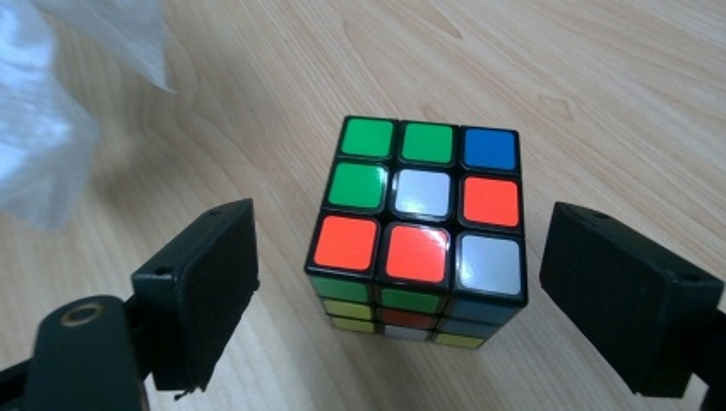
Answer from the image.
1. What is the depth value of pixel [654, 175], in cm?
16.9cm.
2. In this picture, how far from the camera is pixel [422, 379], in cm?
13.1cm.
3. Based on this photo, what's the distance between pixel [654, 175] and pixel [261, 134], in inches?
7.5in.
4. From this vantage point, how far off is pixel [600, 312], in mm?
73mm.
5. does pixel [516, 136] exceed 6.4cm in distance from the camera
Yes.
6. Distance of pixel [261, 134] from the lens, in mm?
196mm.
